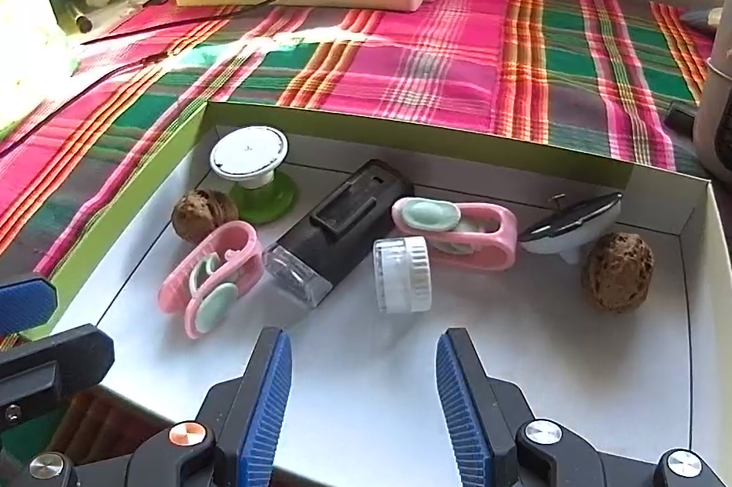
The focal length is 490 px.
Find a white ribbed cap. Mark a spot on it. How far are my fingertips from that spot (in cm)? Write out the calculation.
Where the fingertips would meet: at (363, 353), depth ≈ 12.9 cm
White ribbed cap: at (404, 280), depth ≈ 16.4 cm
Forward = object depth − fingertip depth = 16.4 − 12.9 = 3.5 cm
Right of the fingertips ≈ 1.4 cm
Down from the fingertips ≈ -1.6 cm
Total distance = √(forward² + right² + down²) = √(3.5² + 1.4² + (-1.6)²) = 4.1 cm
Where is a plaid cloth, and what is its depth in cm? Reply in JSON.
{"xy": [535, 60], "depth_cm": 30.7}
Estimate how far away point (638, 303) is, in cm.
15.7
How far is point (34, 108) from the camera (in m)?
0.324
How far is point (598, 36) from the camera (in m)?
0.334
